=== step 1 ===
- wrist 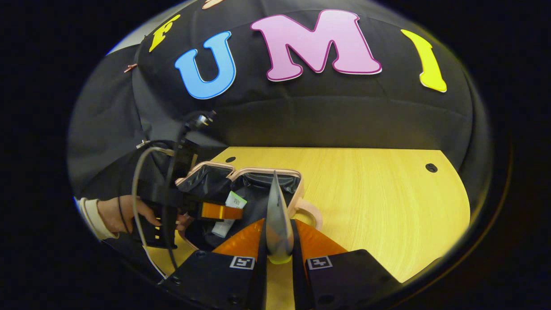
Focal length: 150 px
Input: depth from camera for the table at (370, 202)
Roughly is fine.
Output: about 0.29 meters
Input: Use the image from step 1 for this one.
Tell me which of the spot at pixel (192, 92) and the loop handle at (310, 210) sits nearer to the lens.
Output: the loop handle at (310, 210)
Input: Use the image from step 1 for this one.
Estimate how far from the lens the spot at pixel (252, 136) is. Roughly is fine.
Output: about 0.64 meters
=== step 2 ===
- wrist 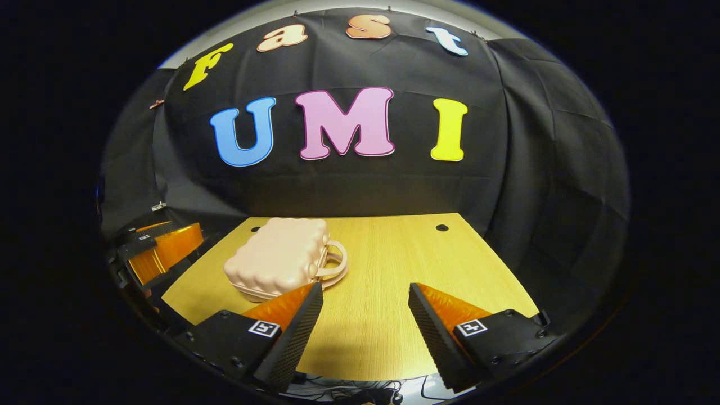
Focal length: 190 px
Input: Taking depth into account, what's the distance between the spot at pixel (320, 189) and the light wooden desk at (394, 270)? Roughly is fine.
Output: about 0.47 meters
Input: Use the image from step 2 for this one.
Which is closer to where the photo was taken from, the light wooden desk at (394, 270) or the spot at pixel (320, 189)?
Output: the light wooden desk at (394, 270)
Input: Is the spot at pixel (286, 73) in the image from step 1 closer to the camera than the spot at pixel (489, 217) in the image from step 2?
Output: yep
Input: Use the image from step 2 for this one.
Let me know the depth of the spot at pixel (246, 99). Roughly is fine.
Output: about 0.49 meters
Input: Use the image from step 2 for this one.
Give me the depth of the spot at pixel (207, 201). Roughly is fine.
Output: about 0.68 meters
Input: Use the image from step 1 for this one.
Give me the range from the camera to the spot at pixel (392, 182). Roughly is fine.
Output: about 0.32 meters
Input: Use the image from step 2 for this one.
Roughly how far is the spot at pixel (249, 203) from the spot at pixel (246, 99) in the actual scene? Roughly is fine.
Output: about 0.56 meters
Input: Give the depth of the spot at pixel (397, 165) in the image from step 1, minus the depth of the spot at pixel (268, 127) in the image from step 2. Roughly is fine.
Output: -0.20 meters
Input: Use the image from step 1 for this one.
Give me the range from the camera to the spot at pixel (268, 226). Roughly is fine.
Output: about 0.10 meters
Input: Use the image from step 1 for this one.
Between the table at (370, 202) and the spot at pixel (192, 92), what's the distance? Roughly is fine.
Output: about 0.80 meters
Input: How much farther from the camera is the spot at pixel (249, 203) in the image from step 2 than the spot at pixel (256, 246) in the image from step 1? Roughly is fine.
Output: 0.70 meters
